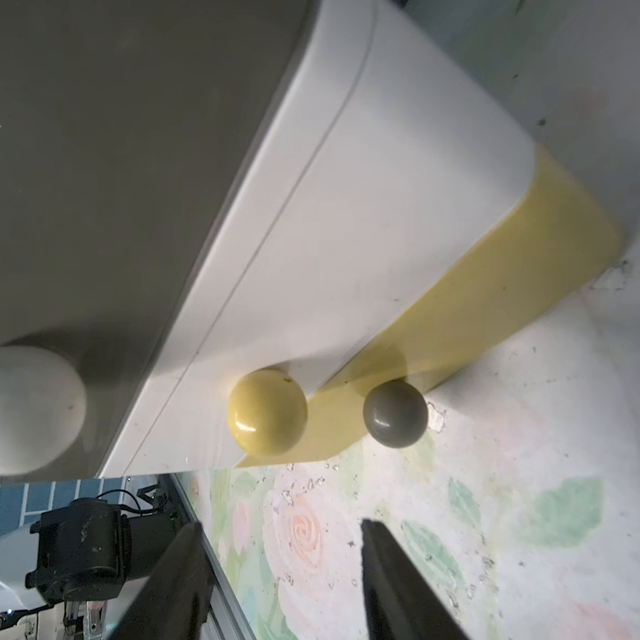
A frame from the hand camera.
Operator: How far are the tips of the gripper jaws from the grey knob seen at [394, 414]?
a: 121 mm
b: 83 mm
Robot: b
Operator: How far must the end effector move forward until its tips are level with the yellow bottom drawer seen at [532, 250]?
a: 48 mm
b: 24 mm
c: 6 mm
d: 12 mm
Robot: a
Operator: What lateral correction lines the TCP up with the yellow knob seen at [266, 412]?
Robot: Left: 3 mm
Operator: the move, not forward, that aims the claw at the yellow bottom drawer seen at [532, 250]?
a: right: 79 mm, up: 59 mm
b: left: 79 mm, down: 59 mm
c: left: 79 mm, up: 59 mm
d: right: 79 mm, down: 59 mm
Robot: a
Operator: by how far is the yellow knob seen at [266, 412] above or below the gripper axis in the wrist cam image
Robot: Up: 13 mm
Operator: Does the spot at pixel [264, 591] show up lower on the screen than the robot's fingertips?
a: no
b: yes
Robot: b
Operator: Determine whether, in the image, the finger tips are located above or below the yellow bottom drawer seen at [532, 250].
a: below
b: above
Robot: a
